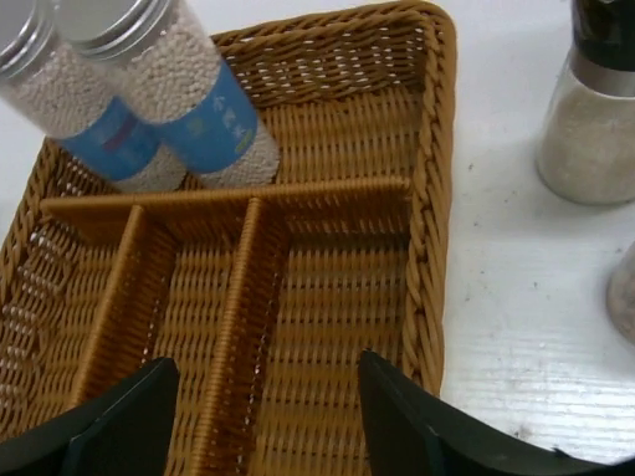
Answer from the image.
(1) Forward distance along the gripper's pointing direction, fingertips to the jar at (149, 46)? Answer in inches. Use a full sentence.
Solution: For the fingertips to be even with the jar at (149, 46), the arm must advance 6.1in.
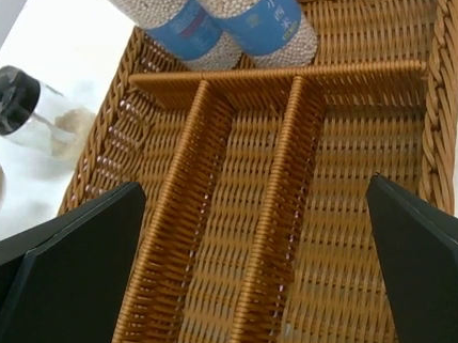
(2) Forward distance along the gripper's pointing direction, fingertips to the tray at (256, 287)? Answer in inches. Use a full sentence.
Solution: For the fingertips to be even with the tray at (256, 287), the arm must advance 0.4in.
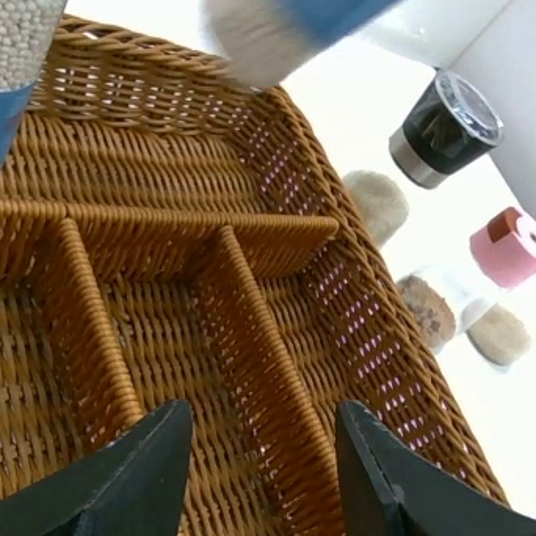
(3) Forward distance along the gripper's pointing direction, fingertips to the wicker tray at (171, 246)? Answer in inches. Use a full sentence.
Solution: For the fingertips to be even with the wicker tray at (171, 246), the arm must advance 6.1in.
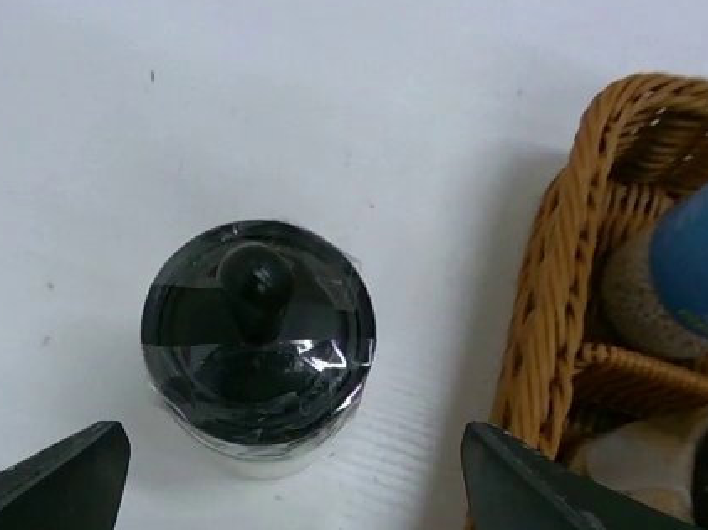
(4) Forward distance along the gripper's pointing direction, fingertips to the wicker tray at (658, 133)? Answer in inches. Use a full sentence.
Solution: For the fingertips to be even with the wicker tray at (658, 133), the arm must advance 6.4in.
